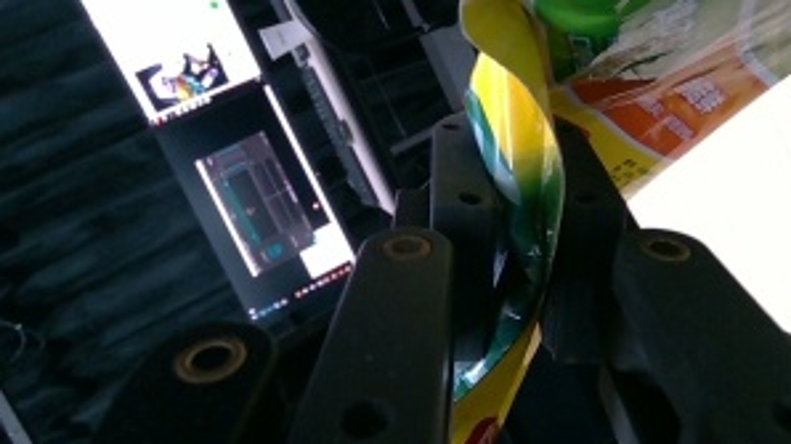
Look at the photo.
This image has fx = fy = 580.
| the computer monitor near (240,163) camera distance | 64.9 in |
